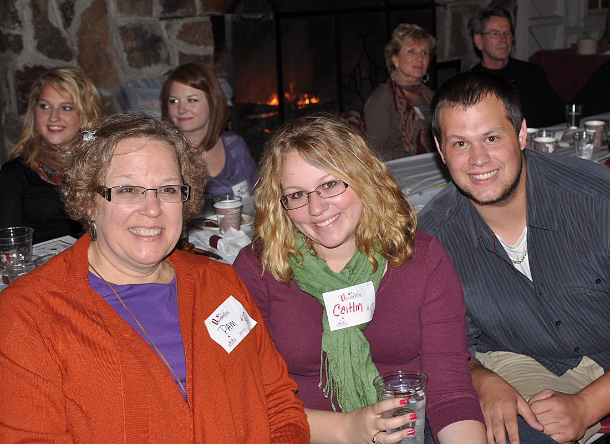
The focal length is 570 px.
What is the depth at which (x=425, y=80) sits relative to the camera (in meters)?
4.59

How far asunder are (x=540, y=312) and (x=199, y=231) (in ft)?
4.55

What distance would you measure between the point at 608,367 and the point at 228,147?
2.36 m

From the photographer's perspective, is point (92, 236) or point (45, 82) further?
point (45, 82)

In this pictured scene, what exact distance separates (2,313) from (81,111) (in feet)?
6.47

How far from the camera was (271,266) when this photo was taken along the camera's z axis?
1.62 metres

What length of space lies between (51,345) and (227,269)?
1.71 feet

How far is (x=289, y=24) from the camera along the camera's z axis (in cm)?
480

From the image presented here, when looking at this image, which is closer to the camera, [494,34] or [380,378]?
[380,378]

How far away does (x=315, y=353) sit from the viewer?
1633 millimetres

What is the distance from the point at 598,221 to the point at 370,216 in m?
0.72

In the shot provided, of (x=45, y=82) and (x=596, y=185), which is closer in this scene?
(x=596, y=185)

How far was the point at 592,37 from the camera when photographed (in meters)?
7.70

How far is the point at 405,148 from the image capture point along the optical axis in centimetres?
429

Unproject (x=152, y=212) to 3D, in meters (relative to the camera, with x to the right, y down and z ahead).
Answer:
(-0.37, -0.02, 1.39)

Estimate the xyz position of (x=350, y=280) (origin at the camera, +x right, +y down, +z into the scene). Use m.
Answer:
(0.13, 0.17, 1.62)

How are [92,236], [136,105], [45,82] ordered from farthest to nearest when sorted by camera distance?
1. [136,105]
2. [45,82]
3. [92,236]

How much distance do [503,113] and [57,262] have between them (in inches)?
52.7

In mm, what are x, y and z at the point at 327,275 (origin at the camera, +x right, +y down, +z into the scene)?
(63, 150, 1604)

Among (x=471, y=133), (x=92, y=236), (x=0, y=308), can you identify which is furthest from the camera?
(x=471, y=133)

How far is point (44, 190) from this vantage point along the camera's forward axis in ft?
9.12

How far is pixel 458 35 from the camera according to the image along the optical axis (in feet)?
20.1

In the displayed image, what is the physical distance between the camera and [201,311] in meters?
1.48
